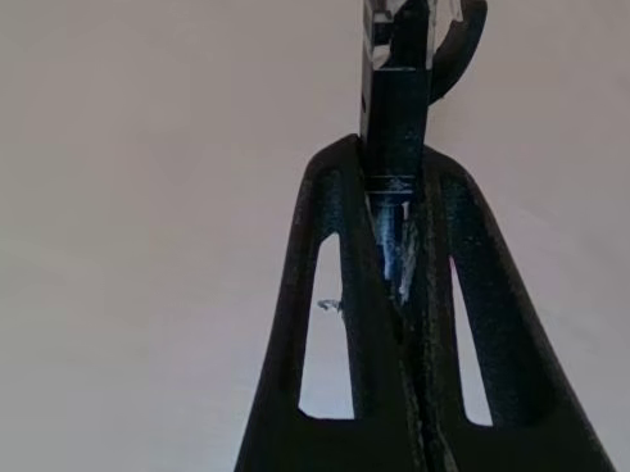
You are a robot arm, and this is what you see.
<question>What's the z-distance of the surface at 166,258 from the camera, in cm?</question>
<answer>20.2 centimeters</answer>
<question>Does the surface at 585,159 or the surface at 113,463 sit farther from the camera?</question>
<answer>The surface at 113,463</answer>
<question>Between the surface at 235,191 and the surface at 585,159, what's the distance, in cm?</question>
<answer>7.6 centimeters</answer>
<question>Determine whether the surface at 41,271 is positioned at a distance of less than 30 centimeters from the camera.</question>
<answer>Yes</answer>
